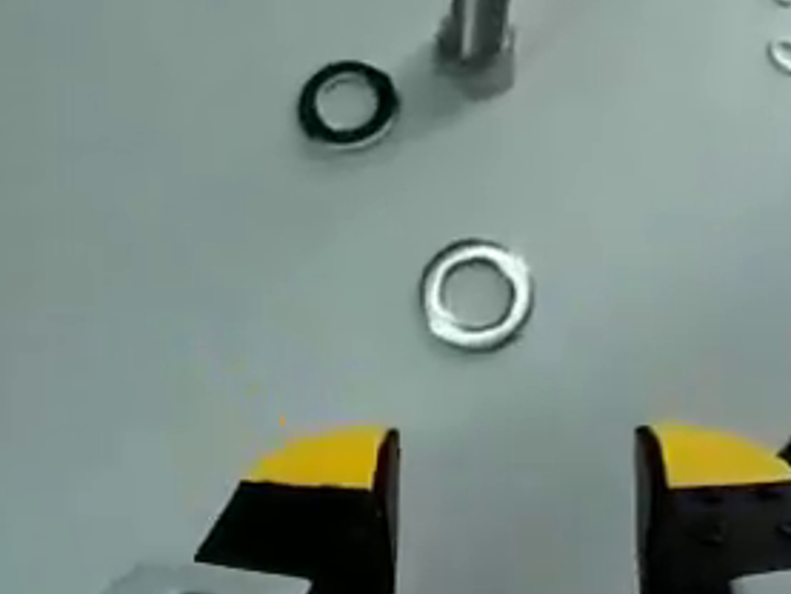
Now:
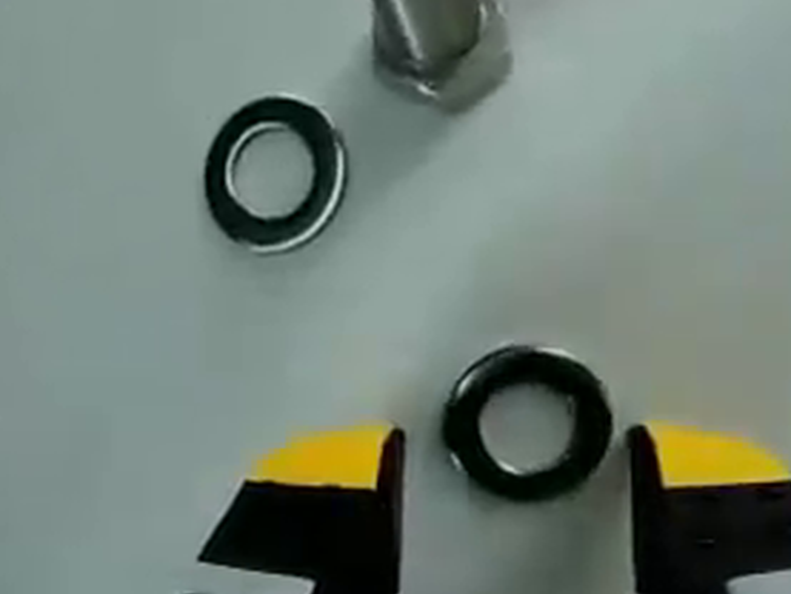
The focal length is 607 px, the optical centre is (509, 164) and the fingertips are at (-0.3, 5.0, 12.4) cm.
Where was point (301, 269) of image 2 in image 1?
[353, 169]
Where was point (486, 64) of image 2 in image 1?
[498, 77]
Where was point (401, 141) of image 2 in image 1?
[437, 108]
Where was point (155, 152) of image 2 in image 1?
[264, 74]
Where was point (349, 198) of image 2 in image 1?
[396, 132]
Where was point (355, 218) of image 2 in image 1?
[398, 145]
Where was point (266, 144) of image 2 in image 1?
[349, 87]
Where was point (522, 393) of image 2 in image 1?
[475, 273]
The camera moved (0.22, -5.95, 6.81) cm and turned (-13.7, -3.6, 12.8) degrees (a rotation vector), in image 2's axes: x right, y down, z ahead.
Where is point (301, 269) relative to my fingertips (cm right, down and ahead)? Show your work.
Match in image 1: (353, 169)
Lens distortion: small
Without the rotation = (353, 169) rotated by (13.7, 3.6, -12.8) degrees = (379, 54)
Parallax in y = 54 - 269 = -215 px
Pixels from centre = 54 - 164 = -110 px
Depth = (focal length * move down - pixels from centre * move ahead) / parallax = (607 * (-5.95) - (-110) * 6.81) / (-215) = (-3611.65 - (-749.1)) / (-215) = -2862.55 / (-215) = 13.3 cm
Right of the camera: about -4.8 cm
Down from the camera: about 2.4 cm
From the fingertips = (right, down, depth) - fingertips = (-4.8, 2.4, 13.3) - (-0.3, 5.0, 12.4) = (-4.5, -2.6, 0.9) cm
Is that point where the fingertips would close? no
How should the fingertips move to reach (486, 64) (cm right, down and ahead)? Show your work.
Match in image 1: (498, 77)
Lens distortion: small
Without the rotation = (498, 77) rotated by (13.7, 3.6, -12.8) degrees = (499, -78)
Parallax in y = -78 - 64 = -142 px
Pixels from centre = -78 - 164 = -242 px
Depth = (focal length * move down - pixels from centre * move ahead) / parallax = (607 * (-5.95) - (-242) * 6.81) / (-142) = (-3611.65 - (-1648.02)) / (-142) = -1963.63 / (-142) = 13.8 cm
Right of the camera = (x - centre x) * depth / focal length = (486 - 509) * 13.8 / 607 = -0.5 cm
Down from the camera = (y - centre y) * depth / focal length = (64 - 164) * 13.8 / 607 = -2.3 cm
From the fingertips = (right, down, depth) - fingertips = (-0.5, -2.3, 13.8) - (-0.3, 5.0, 12.4) = (-0.2, -7.3, 1.4) cm
Is that point where the fingertips would close? no
